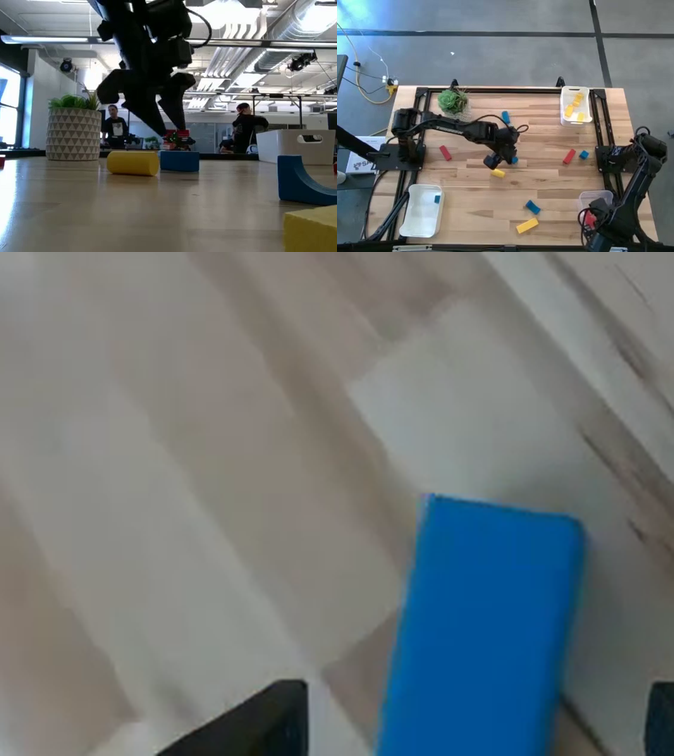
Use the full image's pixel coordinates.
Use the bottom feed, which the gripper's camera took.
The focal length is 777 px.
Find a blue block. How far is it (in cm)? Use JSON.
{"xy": [474, 666], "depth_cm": 13.9}
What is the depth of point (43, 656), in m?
0.196
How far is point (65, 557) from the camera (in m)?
0.196
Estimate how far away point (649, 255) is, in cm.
16.3
